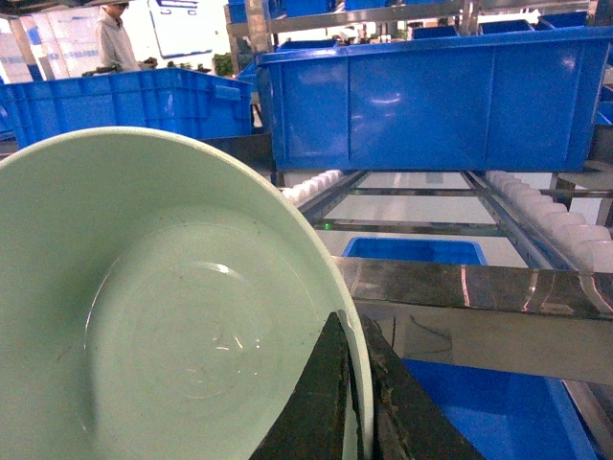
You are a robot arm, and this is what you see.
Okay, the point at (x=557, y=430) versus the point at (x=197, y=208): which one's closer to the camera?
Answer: the point at (x=197, y=208)
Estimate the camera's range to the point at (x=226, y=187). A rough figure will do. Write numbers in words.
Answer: ten centimetres
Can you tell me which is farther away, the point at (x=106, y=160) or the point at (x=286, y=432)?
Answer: the point at (x=106, y=160)
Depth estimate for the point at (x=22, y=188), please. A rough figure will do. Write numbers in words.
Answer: ten centimetres
